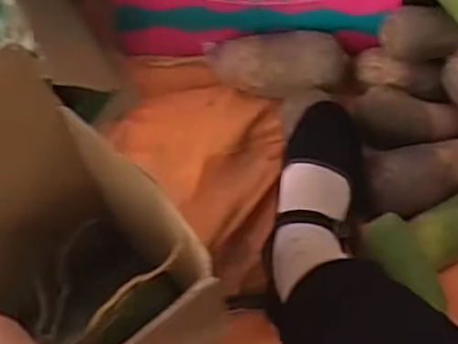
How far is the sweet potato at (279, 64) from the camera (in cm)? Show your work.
Edge pixels: (213, 71), (349, 58)
Physical size: about 16.4 cm
Size in pixels = sqrt((349 - 213)^2 + (71 - 58)^2) = 137 px
Focal length: about 660 px
Distance from the camera = focal length * physical size / size in pixels = 660 * 16.4 / 137 = 79.0 cm
